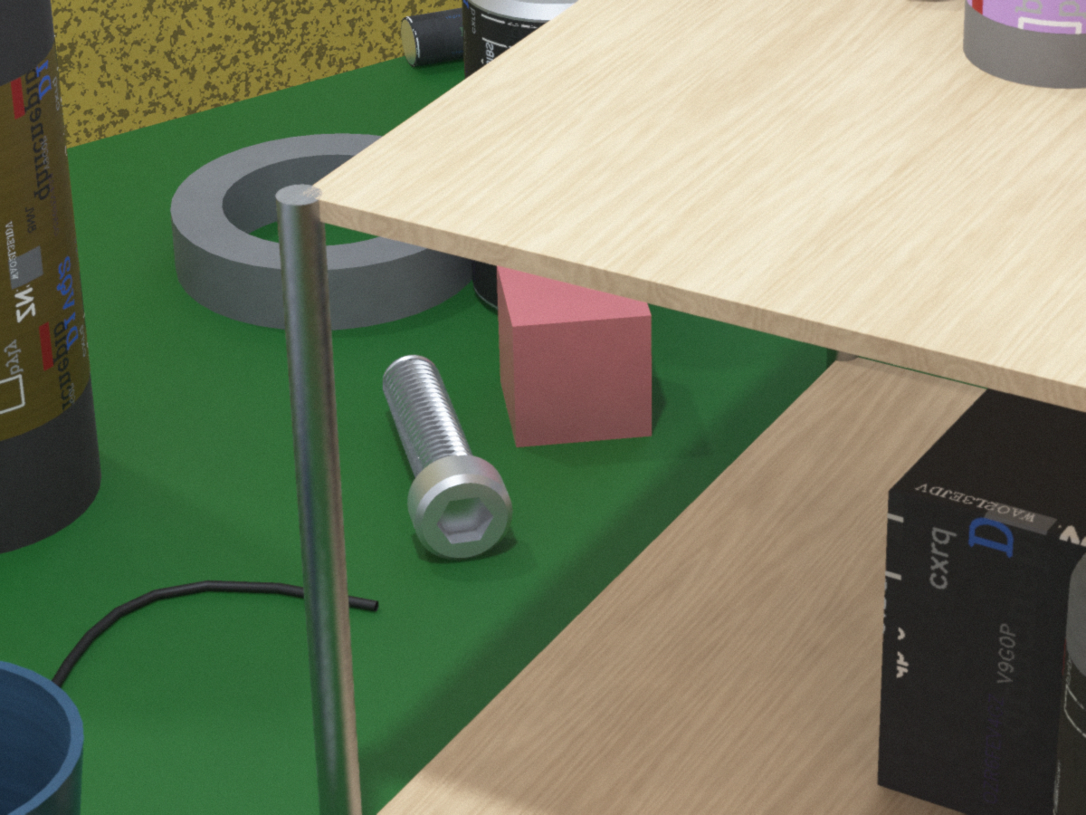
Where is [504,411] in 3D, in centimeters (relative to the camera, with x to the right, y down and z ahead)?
(-1.3, 0.1, 106.1)

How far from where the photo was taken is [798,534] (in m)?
0.98

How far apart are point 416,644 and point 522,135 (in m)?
0.22

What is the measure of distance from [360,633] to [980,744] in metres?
0.20

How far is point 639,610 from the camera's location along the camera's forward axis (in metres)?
0.94

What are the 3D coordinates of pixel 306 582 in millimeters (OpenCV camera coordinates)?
(-60, 45, 800)

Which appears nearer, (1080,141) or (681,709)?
(1080,141)

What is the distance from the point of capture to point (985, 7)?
0.80 meters

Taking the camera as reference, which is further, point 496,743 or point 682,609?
point 682,609

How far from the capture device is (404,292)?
1.12m

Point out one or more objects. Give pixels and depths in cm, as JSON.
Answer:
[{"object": "bolt", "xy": [443, 466], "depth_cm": 97.1}]

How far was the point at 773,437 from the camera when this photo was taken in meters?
1.03

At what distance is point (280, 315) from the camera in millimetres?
1112

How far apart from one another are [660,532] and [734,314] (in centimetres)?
29.9

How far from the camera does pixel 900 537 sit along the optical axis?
82.2 cm

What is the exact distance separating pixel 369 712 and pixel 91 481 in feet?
0.50

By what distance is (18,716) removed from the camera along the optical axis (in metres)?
0.78

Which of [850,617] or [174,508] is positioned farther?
[174,508]
